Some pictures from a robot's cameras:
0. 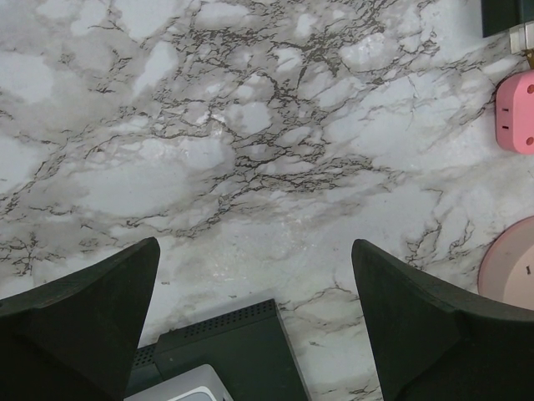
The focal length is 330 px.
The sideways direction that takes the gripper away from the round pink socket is left.
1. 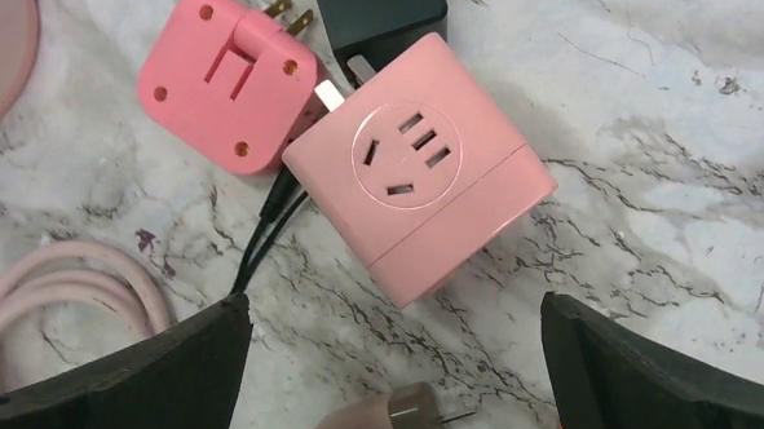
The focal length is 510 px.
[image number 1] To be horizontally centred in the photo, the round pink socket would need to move right.
